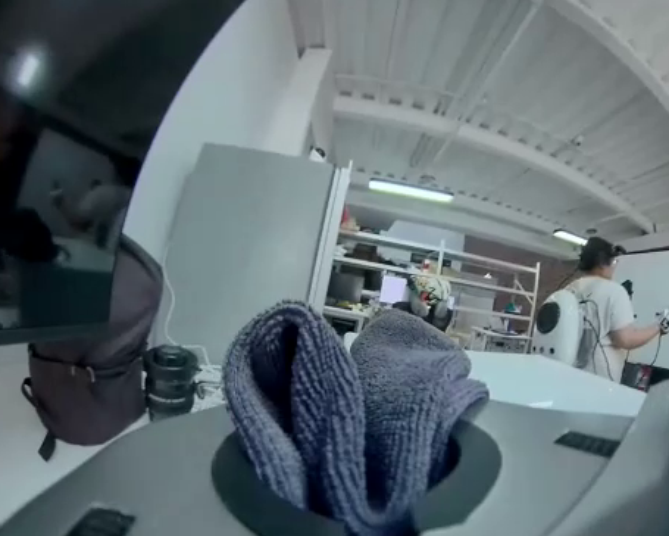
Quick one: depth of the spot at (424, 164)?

The spot at (424, 164) has a depth from the camera of 284 centimetres.

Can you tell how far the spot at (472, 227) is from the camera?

The spot at (472, 227) lies at roughly 369 centimetres from the camera.

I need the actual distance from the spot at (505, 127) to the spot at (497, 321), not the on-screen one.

The distance from the spot at (505, 127) to the spot at (497, 321) is 283 centimetres.

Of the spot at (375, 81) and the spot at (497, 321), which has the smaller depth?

Looking at the spot at (375, 81) and the spot at (497, 321), what sits nearer the lens is the spot at (375, 81).

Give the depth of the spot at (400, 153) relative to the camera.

From where the picture was taken, the spot at (400, 153) is about 279 centimetres away.

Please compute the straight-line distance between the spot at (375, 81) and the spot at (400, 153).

The real-world distance between the spot at (375, 81) and the spot at (400, 153) is approximately 126 centimetres.

